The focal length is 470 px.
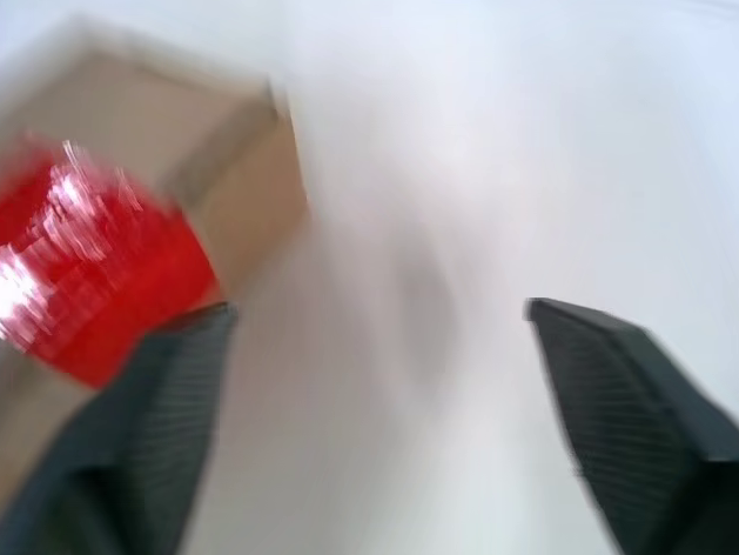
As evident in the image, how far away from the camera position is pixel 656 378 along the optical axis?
66 mm

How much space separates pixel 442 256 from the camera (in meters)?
0.184

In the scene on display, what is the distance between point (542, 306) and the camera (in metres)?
0.100

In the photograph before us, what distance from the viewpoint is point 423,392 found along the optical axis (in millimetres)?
153

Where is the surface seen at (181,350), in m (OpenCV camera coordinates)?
(-0.028, 0.011, 0.069)

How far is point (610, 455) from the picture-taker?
7.3cm

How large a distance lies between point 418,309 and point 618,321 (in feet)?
0.315

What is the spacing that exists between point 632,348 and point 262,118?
12.6 cm

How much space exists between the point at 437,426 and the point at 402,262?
0.215 feet

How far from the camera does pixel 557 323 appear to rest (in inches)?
3.63

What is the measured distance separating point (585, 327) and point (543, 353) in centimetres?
2.1

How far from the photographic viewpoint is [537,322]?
103 mm

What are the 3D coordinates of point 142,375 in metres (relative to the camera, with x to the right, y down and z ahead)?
(-0.032, 0.014, 0.064)

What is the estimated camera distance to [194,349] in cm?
7.4

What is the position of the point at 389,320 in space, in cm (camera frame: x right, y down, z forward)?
(0.7, 1.5, 17.1)

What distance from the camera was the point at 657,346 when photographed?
0.237 feet
